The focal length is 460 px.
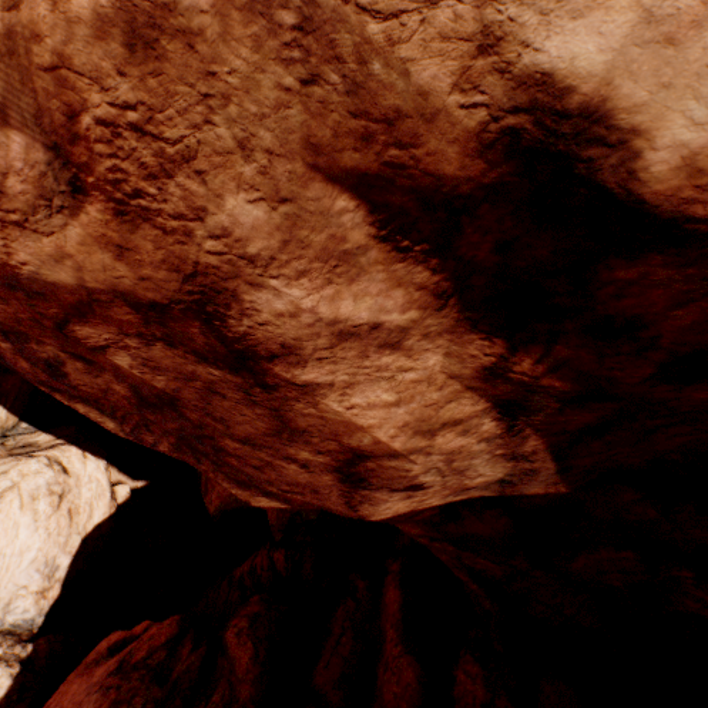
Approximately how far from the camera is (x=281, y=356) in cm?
254

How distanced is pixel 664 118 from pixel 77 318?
9.68 ft

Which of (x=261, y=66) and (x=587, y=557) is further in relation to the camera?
(x=587, y=557)

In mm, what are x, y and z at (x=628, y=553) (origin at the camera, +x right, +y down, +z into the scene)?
(2595, 1889, 4594)

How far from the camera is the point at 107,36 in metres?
1.39

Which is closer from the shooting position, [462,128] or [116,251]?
[462,128]

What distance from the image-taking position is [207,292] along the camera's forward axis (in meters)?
2.21

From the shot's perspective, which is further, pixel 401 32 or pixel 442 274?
pixel 442 274

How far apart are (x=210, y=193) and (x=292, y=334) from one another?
33.0 inches

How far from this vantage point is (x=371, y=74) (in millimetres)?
1448

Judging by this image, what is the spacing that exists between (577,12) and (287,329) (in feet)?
5.49

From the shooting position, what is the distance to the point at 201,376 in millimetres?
3025

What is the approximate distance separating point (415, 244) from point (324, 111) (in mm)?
711

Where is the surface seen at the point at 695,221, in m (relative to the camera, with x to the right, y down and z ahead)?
(1.12, -0.44, 1.57)

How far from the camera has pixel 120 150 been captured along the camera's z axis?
1685 millimetres

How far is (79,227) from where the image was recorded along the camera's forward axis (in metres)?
1.98

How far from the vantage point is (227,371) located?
287 cm

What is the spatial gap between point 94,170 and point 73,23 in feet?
1.74

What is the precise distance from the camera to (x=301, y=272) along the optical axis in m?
2.09

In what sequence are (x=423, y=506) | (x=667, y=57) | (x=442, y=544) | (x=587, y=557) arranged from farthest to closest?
(x=442, y=544) > (x=587, y=557) > (x=423, y=506) > (x=667, y=57)

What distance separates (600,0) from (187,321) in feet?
6.87

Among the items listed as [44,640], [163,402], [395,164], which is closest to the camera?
[395,164]

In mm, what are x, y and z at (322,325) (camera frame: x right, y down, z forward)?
(-171, -151, 2348)
